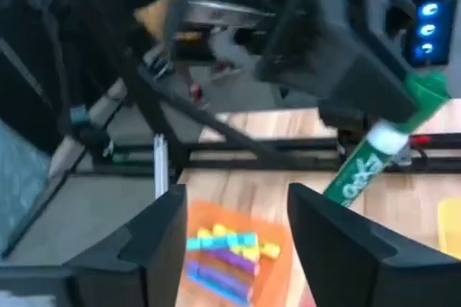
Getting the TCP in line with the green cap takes 9 centimeters right and 3 centimeters up.
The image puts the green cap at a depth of 14 centimeters.
